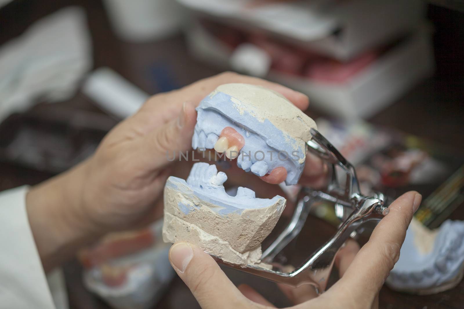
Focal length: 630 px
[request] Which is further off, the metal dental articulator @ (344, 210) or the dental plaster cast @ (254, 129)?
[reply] metal dental articulator
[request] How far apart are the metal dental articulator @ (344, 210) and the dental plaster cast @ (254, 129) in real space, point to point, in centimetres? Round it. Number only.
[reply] 10
